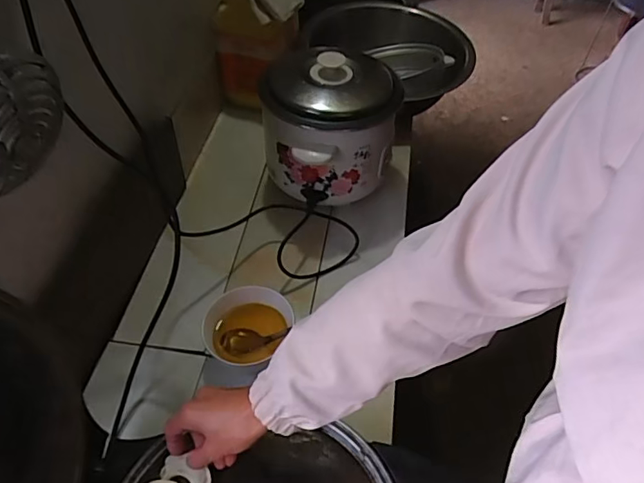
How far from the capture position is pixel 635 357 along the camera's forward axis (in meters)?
0.248

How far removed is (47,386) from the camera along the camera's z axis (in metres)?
0.516

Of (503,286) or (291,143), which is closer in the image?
(503,286)

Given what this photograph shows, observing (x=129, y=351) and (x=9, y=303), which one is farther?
(x=129, y=351)

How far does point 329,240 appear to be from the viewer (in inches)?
34.06

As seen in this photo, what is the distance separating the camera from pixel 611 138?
0.238 m

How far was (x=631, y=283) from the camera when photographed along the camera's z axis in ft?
0.798

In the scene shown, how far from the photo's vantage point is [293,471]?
0.590 metres

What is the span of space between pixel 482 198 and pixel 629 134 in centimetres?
12.3

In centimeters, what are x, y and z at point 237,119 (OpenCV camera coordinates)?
(-18.5, -27.3, 112.8)

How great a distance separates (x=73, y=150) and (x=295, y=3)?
2.202ft

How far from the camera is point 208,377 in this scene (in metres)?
0.723

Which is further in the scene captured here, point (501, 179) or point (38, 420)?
point (38, 420)

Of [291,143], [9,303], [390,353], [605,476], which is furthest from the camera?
[291,143]

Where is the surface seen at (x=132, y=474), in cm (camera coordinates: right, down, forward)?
(-21.2, 26.3, 57.4)

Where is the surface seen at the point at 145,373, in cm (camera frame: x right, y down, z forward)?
(-25.3, 19.0, 73.3)

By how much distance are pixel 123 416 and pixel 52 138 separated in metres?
0.382

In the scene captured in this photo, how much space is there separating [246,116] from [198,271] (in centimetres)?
44.8

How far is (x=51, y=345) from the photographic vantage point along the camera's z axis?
532mm

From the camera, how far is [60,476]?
51.9 centimetres

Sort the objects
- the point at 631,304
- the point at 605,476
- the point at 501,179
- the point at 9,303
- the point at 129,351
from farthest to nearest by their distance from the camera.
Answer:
the point at 129,351 → the point at 9,303 → the point at 501,179 → the point at 605,476 → the point at 631,304

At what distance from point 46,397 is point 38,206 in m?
0.233

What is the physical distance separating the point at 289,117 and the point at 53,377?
0.482 m
